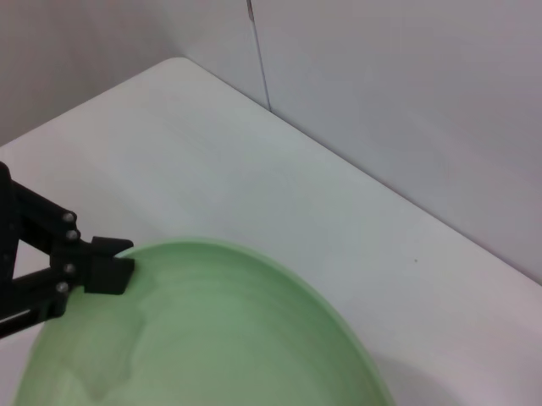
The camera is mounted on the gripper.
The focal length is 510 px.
How far away from the viewer does the surface at <106, 39> sit?
(a) 20.4 cm
(b) 44.4 cm
(c) 96.6 cm
c
The surface at <399, 50> is how far from the camera?
(a) 169.4 cm
(b) 82.1 cm
(c) 39.8 cm
c
In this picture, how far from the camera is the surface at <359, 238>?
(a) 22.3 cm
(b) 10.3 cm
(c) 48.2 cm
c
i need the depth for the surface at <329, 30>
(a) 86.3 cm
(b) 12.2 cm
(c) 23.5 cm
(d) 45.0 cm
d
For the log: distance between the surface at <399, 50> and the surface at <329, 30>?
(a) 7.9 cm
(b) 3.8 cm
a
Tell me how far into the scene the surface at <362, 85> sits, measured from the camera.
(a) 45.7 cm
(b) 65.2 cm
a
